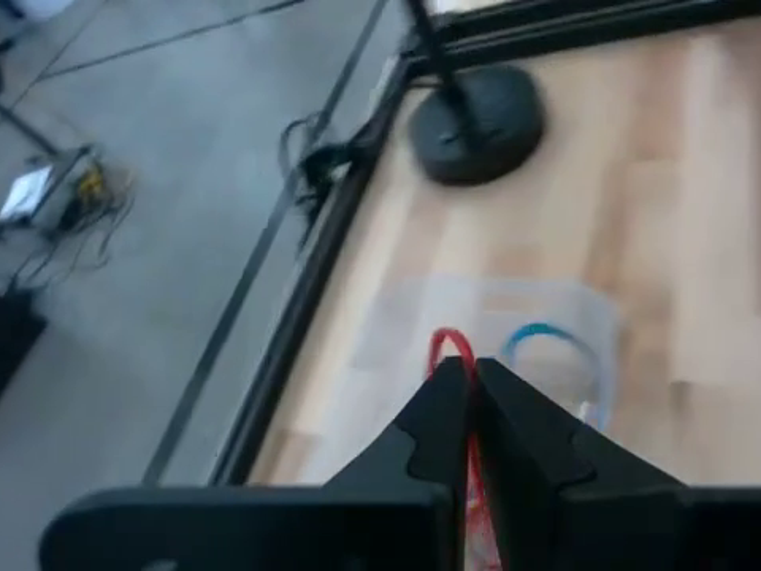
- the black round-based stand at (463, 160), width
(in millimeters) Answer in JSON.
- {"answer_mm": 115}
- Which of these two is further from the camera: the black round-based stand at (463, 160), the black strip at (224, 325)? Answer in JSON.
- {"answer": "black strip"}
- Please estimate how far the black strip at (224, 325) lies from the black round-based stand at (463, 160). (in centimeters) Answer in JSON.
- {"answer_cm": 159.2}
